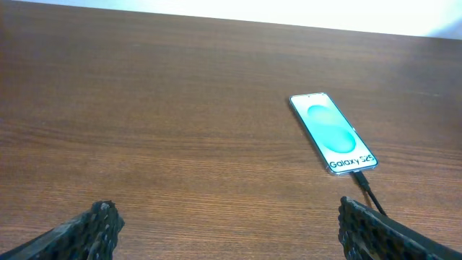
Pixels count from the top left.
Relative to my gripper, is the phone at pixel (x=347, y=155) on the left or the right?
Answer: right
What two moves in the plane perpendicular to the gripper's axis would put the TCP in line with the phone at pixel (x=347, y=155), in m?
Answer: right 0.154 and down 0.094
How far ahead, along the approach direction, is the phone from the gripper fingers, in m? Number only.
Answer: 0.193
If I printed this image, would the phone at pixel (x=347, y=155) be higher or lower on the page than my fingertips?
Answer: higher
